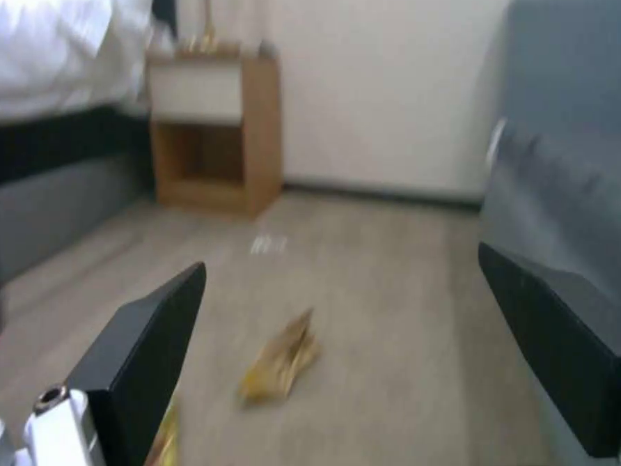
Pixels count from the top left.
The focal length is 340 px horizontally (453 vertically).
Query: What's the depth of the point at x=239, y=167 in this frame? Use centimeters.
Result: 154.9
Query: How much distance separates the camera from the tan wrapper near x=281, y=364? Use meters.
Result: 0.624
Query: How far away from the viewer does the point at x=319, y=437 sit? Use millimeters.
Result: 540
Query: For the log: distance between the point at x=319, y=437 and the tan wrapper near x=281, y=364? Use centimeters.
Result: 12.4
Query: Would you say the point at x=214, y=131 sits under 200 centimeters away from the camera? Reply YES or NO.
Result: YES
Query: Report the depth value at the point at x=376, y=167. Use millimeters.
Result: 1403
